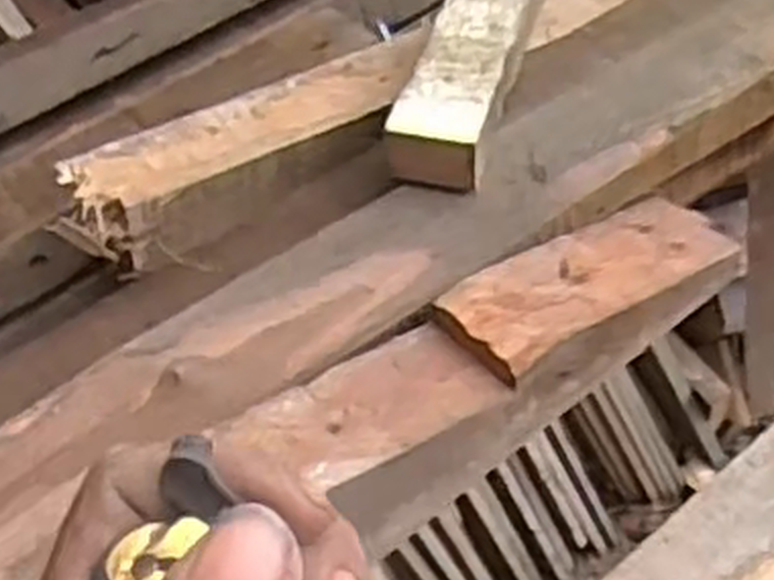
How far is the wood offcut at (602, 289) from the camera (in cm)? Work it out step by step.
Endpoints: (464, 347), (706, 218)
True size: about 13.9 cm
Apparent size = sqrt((706 - 464)^2 + (347 - 218)^2) = 274 px
Focal length: about 1210 px
Depth = focal length * true size / apparent size = 1210 * 13.9 / 274 = 61.4 cm
